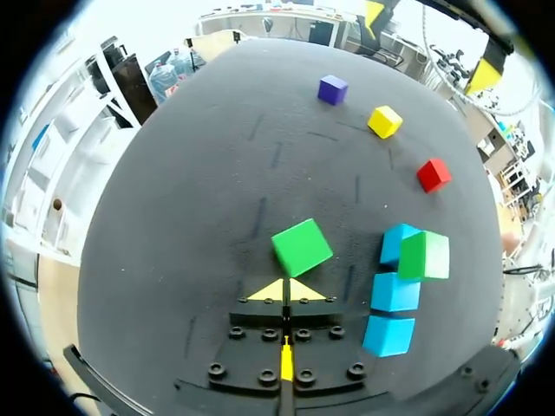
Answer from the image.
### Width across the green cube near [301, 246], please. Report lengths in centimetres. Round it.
I'd say 3 cm.

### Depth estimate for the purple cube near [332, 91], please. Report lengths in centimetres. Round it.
20 cm, roughly.

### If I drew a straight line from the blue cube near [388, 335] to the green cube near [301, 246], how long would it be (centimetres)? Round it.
About 9 cm.

